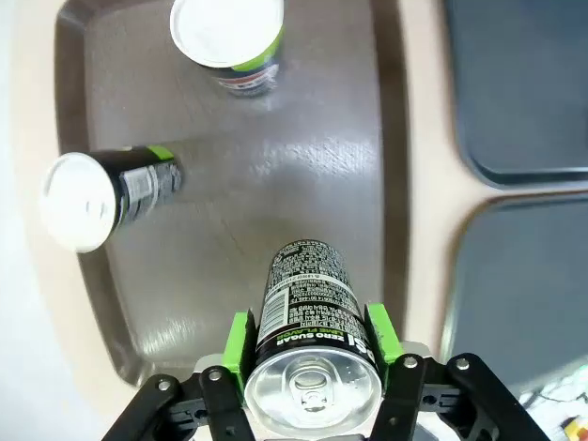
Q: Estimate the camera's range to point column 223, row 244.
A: 284 mm or so.
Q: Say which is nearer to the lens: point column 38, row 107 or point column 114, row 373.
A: Point column 38, row 107.
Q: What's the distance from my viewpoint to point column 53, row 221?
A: The camera is 158 mm from point column 53, row 221.
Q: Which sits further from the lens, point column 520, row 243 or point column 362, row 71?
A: Looks like point column 520, row 243.
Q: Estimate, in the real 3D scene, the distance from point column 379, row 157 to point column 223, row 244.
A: Close to 148 mm.
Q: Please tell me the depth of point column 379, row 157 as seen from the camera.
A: Looks like 267 mm.
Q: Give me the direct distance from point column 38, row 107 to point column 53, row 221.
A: My estimate is 180 mm.
